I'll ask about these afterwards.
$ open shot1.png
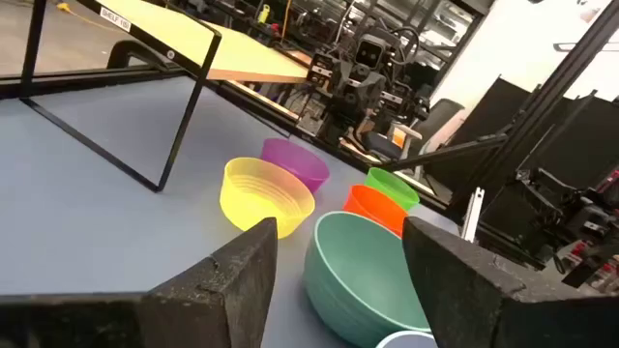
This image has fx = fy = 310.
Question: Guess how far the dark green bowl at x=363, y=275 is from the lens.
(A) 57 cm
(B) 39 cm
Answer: B

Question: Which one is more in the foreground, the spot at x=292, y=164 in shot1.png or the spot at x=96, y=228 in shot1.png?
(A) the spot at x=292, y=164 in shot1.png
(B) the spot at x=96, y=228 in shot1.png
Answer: B

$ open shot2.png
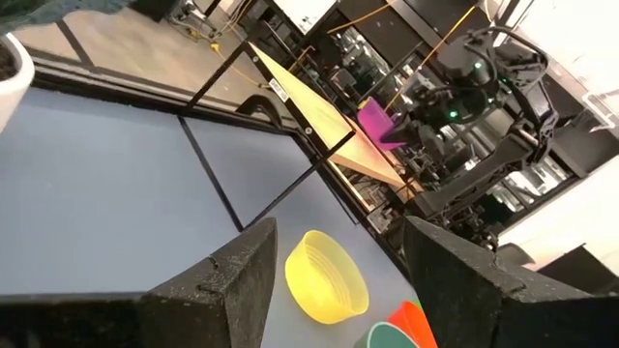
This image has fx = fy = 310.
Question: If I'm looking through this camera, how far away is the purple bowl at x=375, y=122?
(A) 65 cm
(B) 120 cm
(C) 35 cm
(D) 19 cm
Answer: A

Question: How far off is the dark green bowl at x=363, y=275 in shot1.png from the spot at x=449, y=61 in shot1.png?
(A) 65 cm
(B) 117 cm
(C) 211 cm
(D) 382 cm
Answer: D

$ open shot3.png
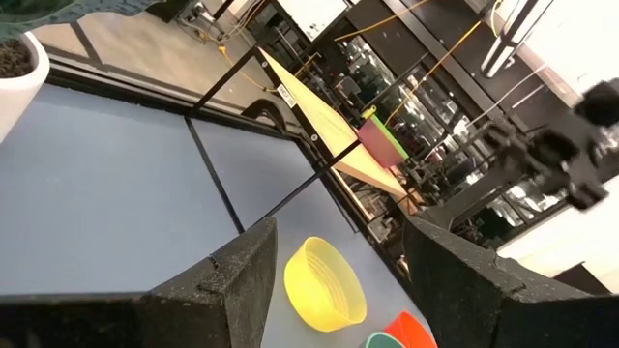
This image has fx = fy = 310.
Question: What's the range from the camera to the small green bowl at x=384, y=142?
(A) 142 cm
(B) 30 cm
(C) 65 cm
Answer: C

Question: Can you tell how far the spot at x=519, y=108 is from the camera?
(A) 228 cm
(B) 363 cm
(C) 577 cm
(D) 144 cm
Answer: B

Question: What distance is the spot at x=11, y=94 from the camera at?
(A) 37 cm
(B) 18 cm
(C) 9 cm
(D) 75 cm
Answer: B

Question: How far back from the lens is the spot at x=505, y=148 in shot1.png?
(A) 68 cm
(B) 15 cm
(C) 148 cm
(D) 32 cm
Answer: A

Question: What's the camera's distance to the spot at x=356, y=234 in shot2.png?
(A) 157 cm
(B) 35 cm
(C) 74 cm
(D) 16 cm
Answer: C

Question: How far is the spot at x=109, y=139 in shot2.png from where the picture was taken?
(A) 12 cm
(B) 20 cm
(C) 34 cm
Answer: C

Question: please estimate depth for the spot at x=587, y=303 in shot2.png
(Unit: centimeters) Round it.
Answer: 4 cm

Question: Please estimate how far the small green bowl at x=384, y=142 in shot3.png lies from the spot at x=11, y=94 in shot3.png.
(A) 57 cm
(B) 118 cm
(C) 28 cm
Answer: A

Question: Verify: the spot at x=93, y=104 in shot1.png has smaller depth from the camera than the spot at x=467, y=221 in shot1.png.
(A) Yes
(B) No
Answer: A

